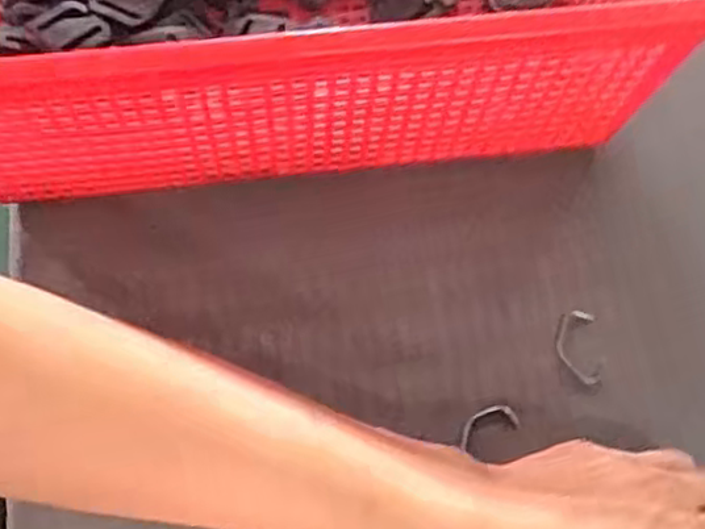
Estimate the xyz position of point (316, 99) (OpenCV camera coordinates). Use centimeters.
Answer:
(-1.5, -6.8, 36.4)

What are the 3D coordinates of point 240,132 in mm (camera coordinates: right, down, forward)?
(-49, -58, 382)

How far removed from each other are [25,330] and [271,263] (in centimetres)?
15.6

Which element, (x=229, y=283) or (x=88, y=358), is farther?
(x=229, y=283)

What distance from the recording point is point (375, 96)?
0.37 meters

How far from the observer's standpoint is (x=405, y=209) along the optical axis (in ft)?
1.40

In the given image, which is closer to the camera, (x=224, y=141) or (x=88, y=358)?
(x=88, y=358)

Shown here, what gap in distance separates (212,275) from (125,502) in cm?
14.4

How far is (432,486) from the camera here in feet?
0.94

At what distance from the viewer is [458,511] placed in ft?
0.93

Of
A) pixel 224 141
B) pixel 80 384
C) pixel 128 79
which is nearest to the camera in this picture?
pixel 80 384

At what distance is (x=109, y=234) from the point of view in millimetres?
431

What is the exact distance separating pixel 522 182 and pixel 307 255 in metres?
0.12

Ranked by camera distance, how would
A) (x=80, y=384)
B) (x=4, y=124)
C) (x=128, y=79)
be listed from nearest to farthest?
(x=80, y=384), (x=128, y=79), (x=4, y=124)

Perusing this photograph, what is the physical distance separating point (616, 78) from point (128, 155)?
0.723 feet

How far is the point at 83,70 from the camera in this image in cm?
30.8

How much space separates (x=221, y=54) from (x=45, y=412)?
5.39 inches

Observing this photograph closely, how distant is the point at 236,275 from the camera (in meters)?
0.41

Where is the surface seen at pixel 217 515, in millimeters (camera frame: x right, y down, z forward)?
(-46, 85, 290)

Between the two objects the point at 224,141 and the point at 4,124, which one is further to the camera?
the point at 224,141

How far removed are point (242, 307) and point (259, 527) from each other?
134mm

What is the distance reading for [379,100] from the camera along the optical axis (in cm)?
37.4

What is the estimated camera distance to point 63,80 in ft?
1.01
